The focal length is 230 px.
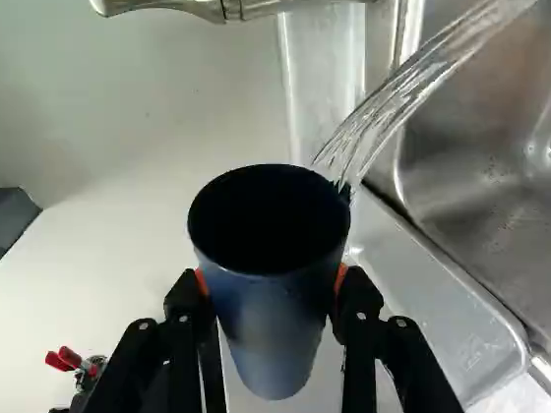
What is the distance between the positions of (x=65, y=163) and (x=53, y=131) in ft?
0.159

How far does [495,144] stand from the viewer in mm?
315

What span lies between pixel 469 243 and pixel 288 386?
251mm

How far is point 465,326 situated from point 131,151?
1.647 ft

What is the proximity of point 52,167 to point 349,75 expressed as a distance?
462mm

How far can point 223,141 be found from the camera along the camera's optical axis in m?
0.394

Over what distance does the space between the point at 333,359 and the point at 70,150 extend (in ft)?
1.714

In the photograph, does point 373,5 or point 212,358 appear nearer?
point 373,5

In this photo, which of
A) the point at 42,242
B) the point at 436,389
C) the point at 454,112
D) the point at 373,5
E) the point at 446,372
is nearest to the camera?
the point at 436,389

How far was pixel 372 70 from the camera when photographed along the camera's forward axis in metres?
0.301

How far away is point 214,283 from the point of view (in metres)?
0.097

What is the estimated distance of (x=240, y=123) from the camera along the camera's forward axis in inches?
15.20

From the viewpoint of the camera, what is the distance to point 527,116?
0.979 ft

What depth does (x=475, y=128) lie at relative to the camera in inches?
11.87

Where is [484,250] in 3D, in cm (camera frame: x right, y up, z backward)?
(22.6, -4.8, -25.4)

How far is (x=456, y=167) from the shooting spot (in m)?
0.318

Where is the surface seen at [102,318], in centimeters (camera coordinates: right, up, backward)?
(-40.8, -26.4, -53.2)

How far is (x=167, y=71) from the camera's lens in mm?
323

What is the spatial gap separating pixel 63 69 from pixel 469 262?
52.3cm

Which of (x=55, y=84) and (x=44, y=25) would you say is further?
(x=55, y=84)

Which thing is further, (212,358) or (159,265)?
(159,265)

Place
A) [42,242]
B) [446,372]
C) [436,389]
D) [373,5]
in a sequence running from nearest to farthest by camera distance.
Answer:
[436,389] < [373,5] < [446,372] < [42,242]

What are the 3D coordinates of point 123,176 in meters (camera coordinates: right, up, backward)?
(-0.247, 0.049, -0.379)
